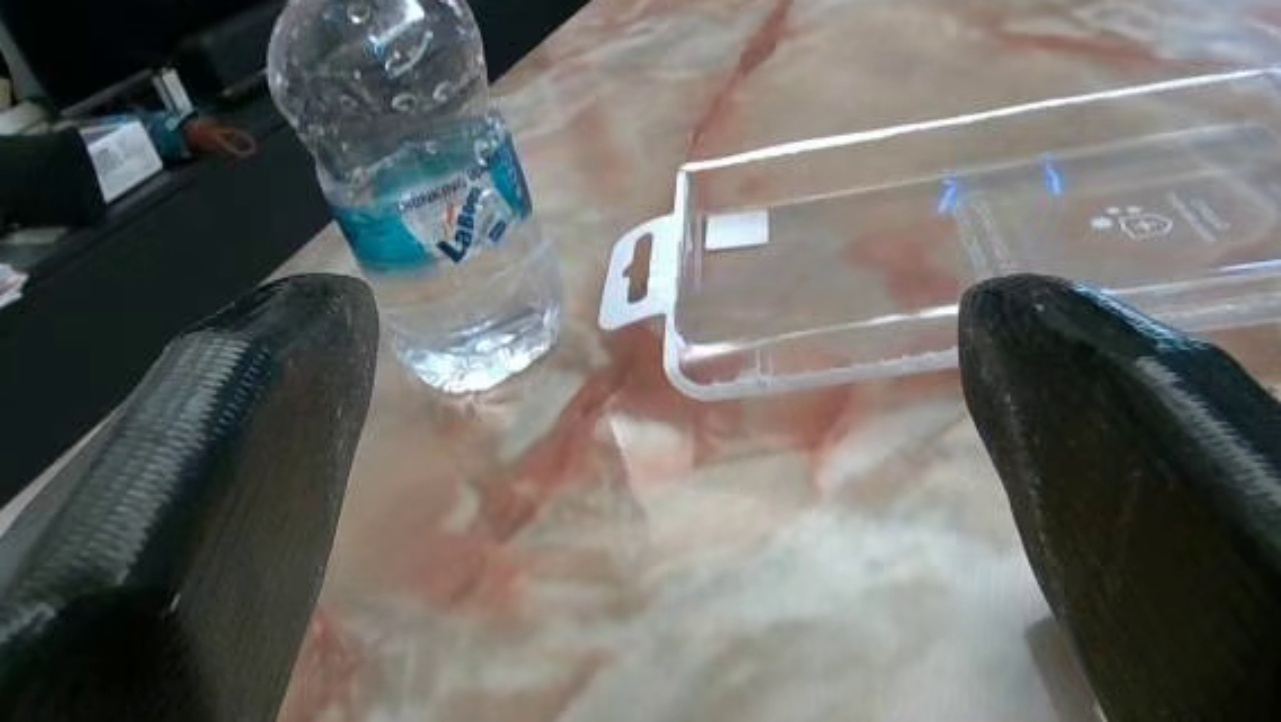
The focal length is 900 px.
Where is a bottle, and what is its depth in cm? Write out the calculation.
Pixel: (377, 55)
Opposite edges: (316, 161), (489, 103)
Apparent size = √((489 - 316)² + (161 - 103)²) = 182 px
Physical size ≈ 4.4 cm
Depth = focal length × physical size / apparent size = 900 × 4.4 / 182 = 21.8 cm
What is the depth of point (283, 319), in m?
0.08
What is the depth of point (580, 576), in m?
0.18
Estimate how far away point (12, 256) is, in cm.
82.3
